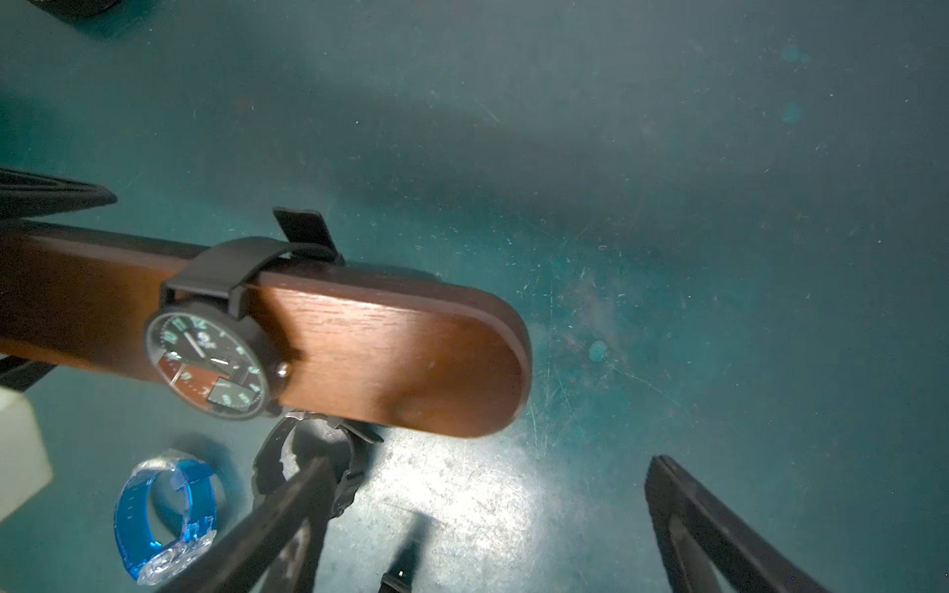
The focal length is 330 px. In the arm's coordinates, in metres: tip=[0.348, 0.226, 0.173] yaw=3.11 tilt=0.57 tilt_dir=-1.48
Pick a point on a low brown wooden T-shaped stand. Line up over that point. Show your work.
Low brown wooden T-shaped stand: at (407, 353)
Spot straight below the gripper: (502, 382)
Offset right in the picture ~ -0.026 m
Offset up in the picture ~ 0.032 m
Picture right, in the arm's axes = (cos(yaw), sin(yaw)) = (cos(3.11), sin(3.11)) = (-1.000, 0.032)
Picture up, in the arm's axes = (-sin(yaw), cos(yaw)) = (-0.032, -1.000)
Move = offset right * picture right + offset up * picture up = -0.026 * (-1.000, 0.032) + 0.032 * (-0.032, -1.000) = (0.025, -0.033) m
Target = tip + move = (0.348, 0.226) + (0.025, -0.033) = (0.373, 0.193) m
Length of the move = sqrt(0.025**2 + (-0.033)**2) = 0.041 m
Lined up already (within 0.02 m)? 0.041 >= 0.02, so no
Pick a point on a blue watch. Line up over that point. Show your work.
Blue watch: at (153, 563)
Spot straight below the gripper: (502, 382)
Offset right in the picture ~ -0.237 m
Offset up in the picture ~ -0.112 m
Picture right, in the arm's axes = (cos(yaw), sin(yaw)) = (cos(3.11), sin(3.11)) = (-1.000, 0.032)
Picture up, in the arm's axes = (-sin(yaw), cos(yaw)) = (-0.032, -1.000)
Move = offset right * picture right + offset up * picture up = -0.237 * (-1.000, 0.032) + (-0.112) * (-0.032, -1.000) = (0.241, 0.104) m
Target = tip + move = (0.348, 0.226) + (0.241, 0.104) = (0.589, 0.330) m
Length of the move = sqrt(0.241**2 + 0.104**2) = 0.262 m
Lined up already (within 0.02 m)? 0.262 >= 0.02, so no
